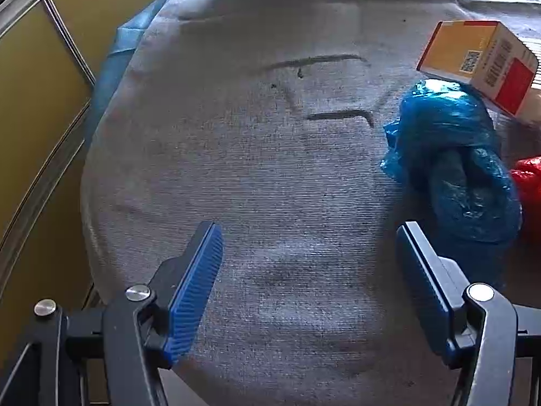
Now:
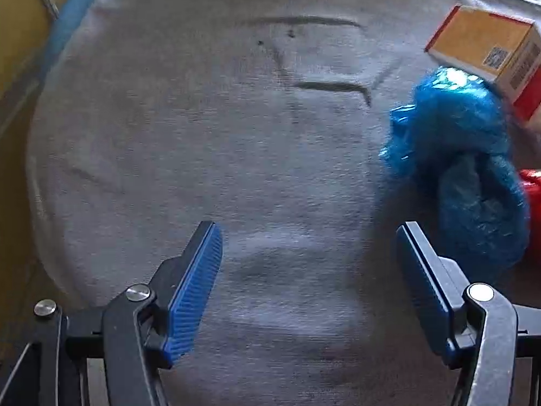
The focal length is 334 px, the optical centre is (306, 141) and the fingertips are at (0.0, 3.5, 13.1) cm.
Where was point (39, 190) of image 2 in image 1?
[92, 227]
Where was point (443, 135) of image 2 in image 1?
[424, 138]
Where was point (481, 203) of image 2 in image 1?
[468, 192]
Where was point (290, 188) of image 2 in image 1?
[305, 205]
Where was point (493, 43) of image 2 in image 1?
[468, 48]
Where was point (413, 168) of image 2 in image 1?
[406, 172]
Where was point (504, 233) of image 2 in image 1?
[491, 217]
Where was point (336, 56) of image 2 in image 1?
[340, 88]
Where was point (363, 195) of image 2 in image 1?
[371, 204]
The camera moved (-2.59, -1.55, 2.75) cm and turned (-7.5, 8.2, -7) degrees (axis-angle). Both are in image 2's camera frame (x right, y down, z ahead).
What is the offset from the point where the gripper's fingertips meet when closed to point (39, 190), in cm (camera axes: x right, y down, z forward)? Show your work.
In image 1: (92, 227)
Lens distortion: large, but it has little effect on this depth
Without the rotation = (92, 227) rotated by (7.5, -8.2, 7) degrees = (16, 157)
Shift in y = 157 − 190 = -33 px
Pixels from centre = 157 − 141 = 16 px
Depth = (focal length × move down − pixels from centre × move ahead) ÷ shift = (334 × (-1.55) − 16 × 2.75) ÷ (-33) = (-517.7 − 44) ÷ (-33) = -561.7 ÷ (-33) = 17.0 cm
Right of the camera ≈ -18.0 cm
Down from the camera ≈ 3.3 cm
Offset = (right, down, depth) − fingertips = (-18.0, 3.3, 17.0) − (0.0, 3.5, 13.1) = (-18.0, -0.2, 3.9) cm
Between the fingers? no
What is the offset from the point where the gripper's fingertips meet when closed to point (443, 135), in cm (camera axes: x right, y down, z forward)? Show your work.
In image 1: (424, 138)
Lens distortion: small
Without the rotation = (424, 138) rotated by (7.5, -8.2, 7) degrees = (375, 106)
Shift in x = 375 − 443 = -68 px
Pixels from centre = 375 − 306 = 69 px
Depth = (focal length × move right − pixels from centre × move ahead) ÷ shift = (334 × (-2.59) − 69 × 2.75) ÷ (-68) = (-865.06 − 189.75) ÷ (-68) = -1054.81 ÷ (-68) = 15.5 cm
Right of the camera ≈ 6.8 cm
Down from the camera ≈ -0.3 cm
Offset = (right, down, depth) − fingertips = (6.8, -0.3, 15.5) − (0.0, 3.5, 13.1) = (6.8, -3.8, 2.4) cm
Between the fingers? no
